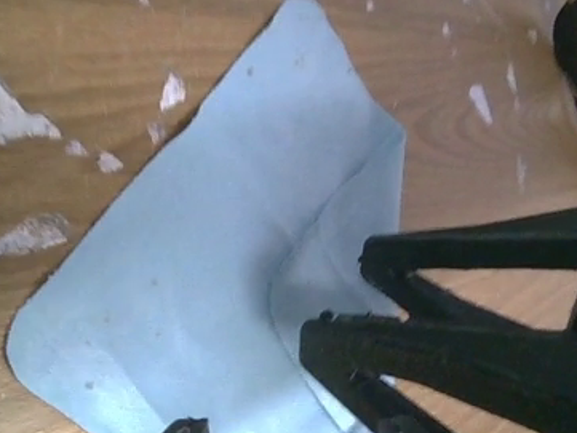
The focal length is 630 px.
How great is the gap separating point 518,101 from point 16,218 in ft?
0.791

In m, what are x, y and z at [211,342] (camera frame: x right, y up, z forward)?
(-0.020, -0.032, 0.161)

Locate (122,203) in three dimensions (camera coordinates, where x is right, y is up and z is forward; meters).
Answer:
(-0.038, 0.003, 0.143)

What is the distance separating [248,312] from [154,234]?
3.7cm

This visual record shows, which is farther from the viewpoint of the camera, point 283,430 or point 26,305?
point 283,430

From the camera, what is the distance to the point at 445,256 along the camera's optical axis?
0.557 ft

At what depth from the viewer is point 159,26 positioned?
15.2 centimetres

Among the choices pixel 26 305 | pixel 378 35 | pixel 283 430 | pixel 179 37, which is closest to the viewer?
pixel 26 305

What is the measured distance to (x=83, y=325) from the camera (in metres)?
0.136

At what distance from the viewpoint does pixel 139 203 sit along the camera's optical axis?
5.77 inches

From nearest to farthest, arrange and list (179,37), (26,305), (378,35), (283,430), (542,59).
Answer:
(26,305) → (179,37) → (283,430) → (378,35) → (542,59)

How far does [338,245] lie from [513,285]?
0.128 m

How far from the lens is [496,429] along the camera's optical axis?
273mm

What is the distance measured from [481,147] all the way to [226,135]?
0.142 meters

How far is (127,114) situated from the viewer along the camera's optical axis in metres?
0.145

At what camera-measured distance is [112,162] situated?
0.142 m

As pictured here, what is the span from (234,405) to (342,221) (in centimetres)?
6.7

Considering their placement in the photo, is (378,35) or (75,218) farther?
(378,35)

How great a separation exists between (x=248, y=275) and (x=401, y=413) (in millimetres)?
54

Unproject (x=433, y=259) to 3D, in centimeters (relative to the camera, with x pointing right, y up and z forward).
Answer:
(4.0, -1.2, 17.2)

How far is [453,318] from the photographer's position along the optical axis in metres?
0.177

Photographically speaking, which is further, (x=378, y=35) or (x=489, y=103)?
(x=489, y=103)

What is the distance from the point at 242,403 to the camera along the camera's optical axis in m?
0.168
